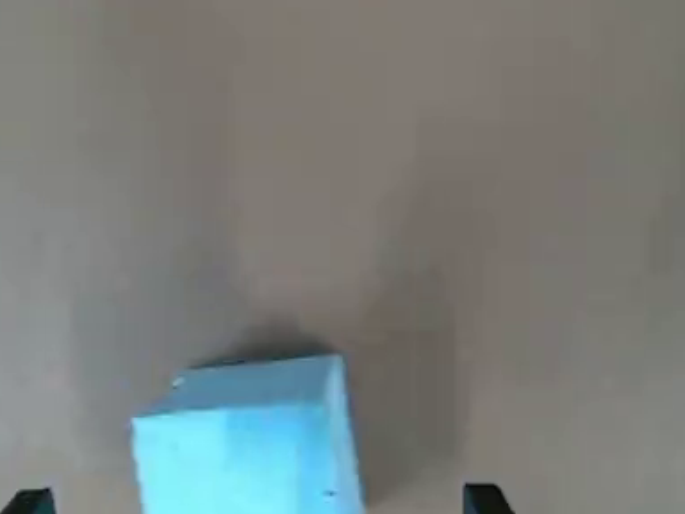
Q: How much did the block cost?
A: I can't tell the block's price from a photo.
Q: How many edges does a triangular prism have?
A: A triangular prism has nine edges.
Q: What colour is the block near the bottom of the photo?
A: Light blue
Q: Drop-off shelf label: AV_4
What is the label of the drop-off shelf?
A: AV_4
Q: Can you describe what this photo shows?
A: A light blue, box-shaped block sits on a plain brownish-grey surface, near the bottom of the view. Soft shadows fall around it, and two dark gripper tips show at the bottom edge, one on either side of the block.
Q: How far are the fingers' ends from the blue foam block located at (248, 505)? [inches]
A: roughly 1.7 in
